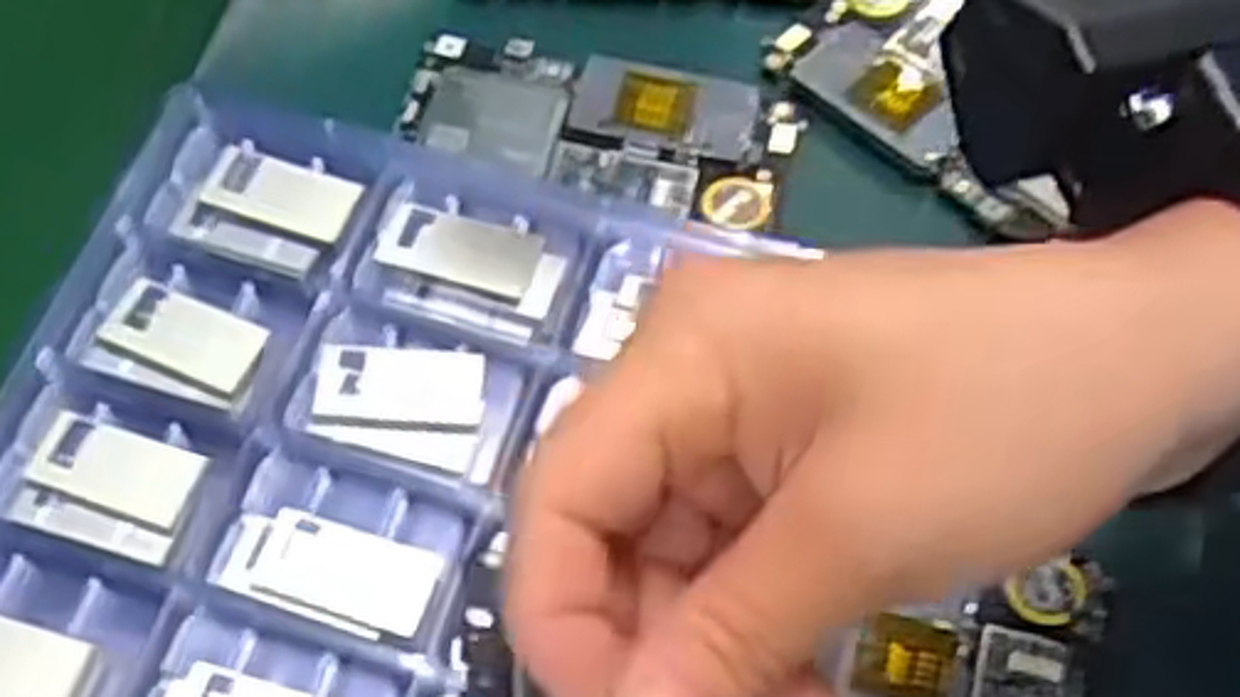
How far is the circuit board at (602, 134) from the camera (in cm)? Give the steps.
Endpoints: (414, 76), (785, 167)
True size: about 12.3 cm
Size in pixels = sqrt((785 - 414)^2 + (167 - 76)^2) = 382 px
Focal length: about 1450 px
Depth = focal length * true size / size in pixels = 1450 * 12.3 / 382 = 46.7 cm
